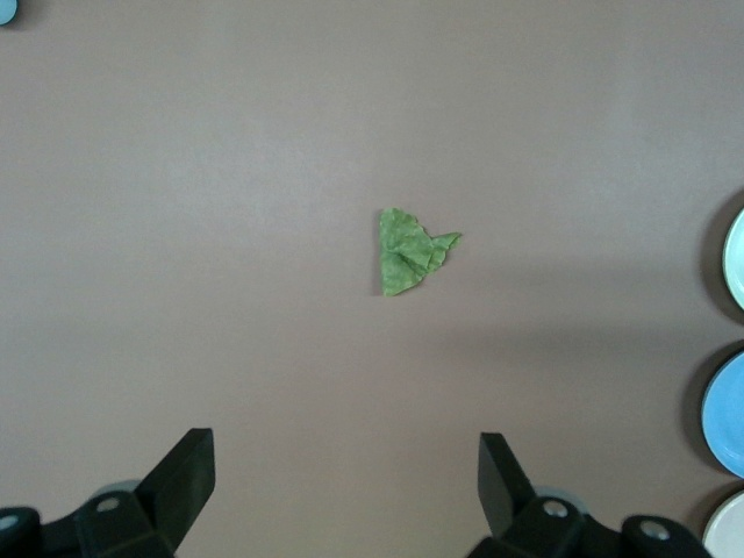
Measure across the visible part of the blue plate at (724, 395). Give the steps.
True size ≈ 13.2 cm
Edge pixels: (723, 365), (723, 464)
Apparent size = 464 - 365 = 99 px
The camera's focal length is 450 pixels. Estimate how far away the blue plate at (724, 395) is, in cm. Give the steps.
Depth = focal length * true size / apparent size = 450 * 13.2 / 99 = 60.0 cm
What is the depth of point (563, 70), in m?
0.557
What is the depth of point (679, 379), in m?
0.595
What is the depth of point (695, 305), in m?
0.582
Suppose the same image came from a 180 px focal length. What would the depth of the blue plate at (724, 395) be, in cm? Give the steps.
Depth = focal length * true size / apparent size = 180 * 13.2 / 99 = 24.0 cm
